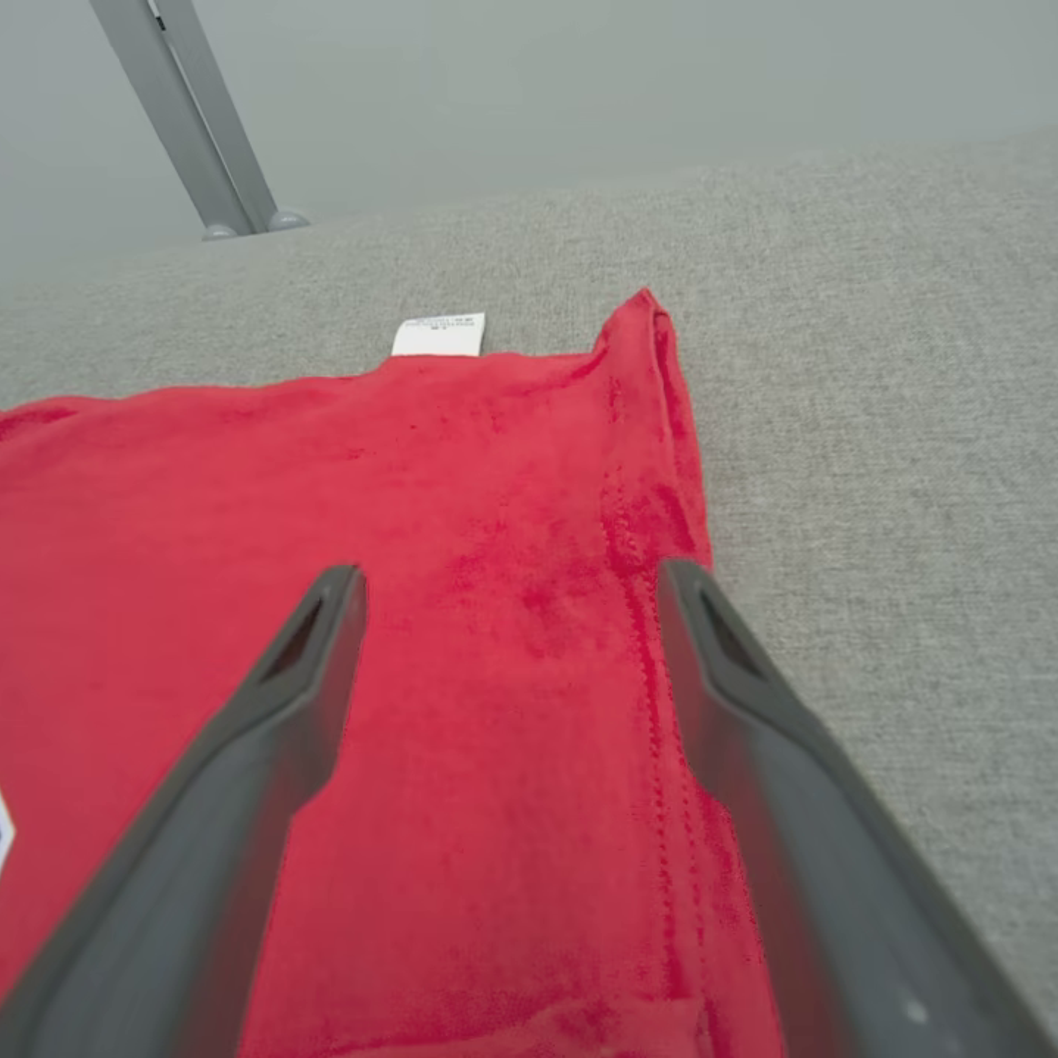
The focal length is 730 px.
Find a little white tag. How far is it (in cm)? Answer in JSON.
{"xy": [440, 333], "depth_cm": 22.9}
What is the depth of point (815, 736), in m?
0.07
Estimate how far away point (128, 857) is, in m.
0.06
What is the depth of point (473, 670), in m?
0.15
